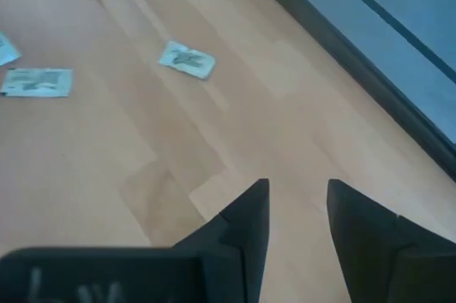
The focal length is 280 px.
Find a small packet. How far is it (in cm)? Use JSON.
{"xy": [193, 62], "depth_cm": 32.1}
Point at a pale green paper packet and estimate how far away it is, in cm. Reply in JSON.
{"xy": [11, 55], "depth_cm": 29.2}
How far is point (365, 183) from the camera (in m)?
0.30
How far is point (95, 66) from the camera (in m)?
0.30
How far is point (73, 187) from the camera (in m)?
0.25
